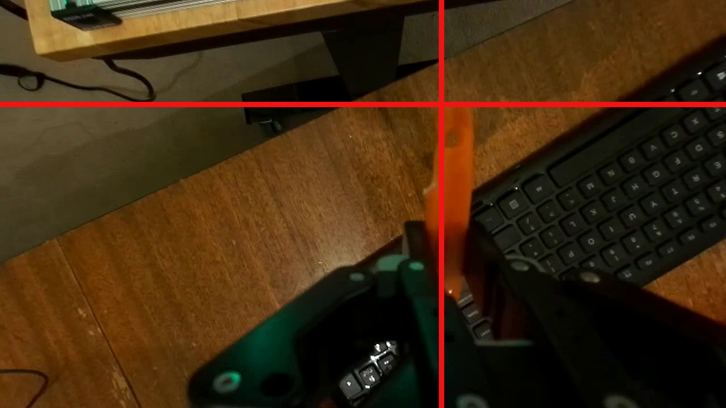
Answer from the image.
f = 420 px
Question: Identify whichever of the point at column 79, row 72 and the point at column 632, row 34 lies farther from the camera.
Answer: point at column 79, row 72

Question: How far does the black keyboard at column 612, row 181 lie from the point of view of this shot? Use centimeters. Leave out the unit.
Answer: 34.0

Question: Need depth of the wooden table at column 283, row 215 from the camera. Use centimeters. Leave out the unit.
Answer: 36.9

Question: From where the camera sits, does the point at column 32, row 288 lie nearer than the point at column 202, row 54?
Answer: Yes

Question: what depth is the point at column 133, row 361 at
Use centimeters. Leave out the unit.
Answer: 38.4

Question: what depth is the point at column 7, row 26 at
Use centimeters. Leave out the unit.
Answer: 113.1

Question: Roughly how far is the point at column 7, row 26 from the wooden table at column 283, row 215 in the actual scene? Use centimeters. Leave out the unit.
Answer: 128.1

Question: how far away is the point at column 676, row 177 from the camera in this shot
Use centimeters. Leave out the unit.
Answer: 33.6

